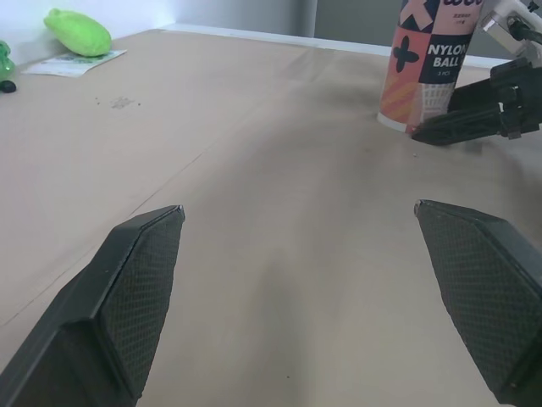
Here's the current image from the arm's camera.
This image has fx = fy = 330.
What's the length of the vector from the surface at (52, 262) to the surface at (456, 211)? A rough figure will do. -> Just about 8 in.
If I'm looking through this camera, how far away is the surface at (52, 262)? A rough figure will do. -> The surface at (52, 262) sits about 8 in away.
Is the surface at (429, 237) nearer to the camera than the surface at (405, 42), or the other way round? -> The surface at (429, 237) sits closer.
What distance separates the surface at (456, 211) from the camera? A rough figure will do. -> Maybe 3 in.
